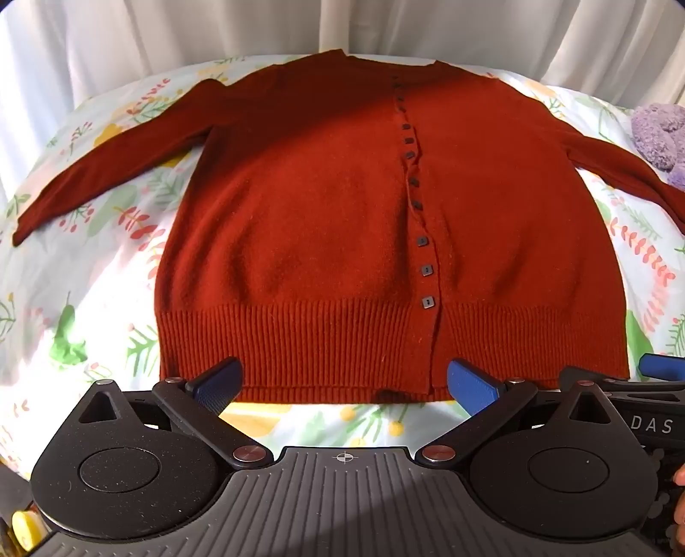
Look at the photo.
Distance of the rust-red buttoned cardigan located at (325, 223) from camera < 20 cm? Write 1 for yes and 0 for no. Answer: 0
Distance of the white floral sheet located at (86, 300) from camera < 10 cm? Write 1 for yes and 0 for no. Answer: 0
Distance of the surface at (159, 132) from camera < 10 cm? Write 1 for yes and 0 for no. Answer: 0
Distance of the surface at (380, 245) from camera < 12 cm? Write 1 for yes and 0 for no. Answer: 0
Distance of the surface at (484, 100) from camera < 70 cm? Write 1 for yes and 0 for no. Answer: 1
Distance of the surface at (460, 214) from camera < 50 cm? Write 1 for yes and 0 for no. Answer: 1
